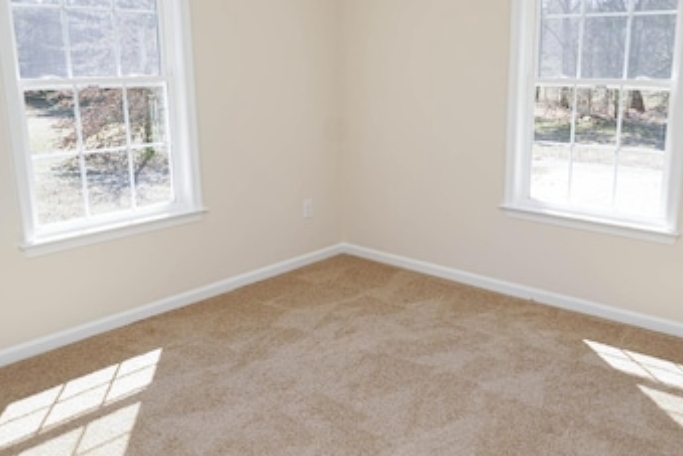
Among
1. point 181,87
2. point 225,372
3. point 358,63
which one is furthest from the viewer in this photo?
point 358,63

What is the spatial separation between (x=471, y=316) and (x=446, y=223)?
784 mm

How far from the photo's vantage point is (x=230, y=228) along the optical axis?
4.22 meters

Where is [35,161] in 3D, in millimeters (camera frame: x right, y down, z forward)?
(-1486, -329, 3335)

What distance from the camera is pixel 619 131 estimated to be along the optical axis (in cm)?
348

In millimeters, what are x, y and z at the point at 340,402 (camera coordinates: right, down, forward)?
(4, 757, 2878)

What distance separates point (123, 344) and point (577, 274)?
2.54 m

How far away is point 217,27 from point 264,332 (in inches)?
70.8

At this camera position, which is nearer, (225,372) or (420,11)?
(225,372)

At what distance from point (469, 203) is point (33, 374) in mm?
2592

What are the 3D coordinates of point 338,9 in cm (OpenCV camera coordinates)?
(-1, -155, 459)

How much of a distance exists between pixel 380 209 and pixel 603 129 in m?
1.72

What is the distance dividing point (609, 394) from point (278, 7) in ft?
9.87

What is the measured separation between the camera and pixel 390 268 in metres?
4.66

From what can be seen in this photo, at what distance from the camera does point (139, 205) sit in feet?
12.6

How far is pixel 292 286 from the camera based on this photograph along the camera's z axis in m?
4.34

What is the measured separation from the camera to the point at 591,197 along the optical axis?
3.68 meters

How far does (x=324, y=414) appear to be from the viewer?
110 inches

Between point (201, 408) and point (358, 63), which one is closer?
point (201, 408)

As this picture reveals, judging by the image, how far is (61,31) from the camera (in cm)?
333

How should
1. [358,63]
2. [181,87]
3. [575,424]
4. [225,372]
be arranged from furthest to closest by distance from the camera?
1. [358,63]
2. [181,87]
3. [225,372]
4. [575,424]

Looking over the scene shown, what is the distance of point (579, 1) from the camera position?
3.50 metres

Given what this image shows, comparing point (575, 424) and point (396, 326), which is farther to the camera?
point (396, 326)
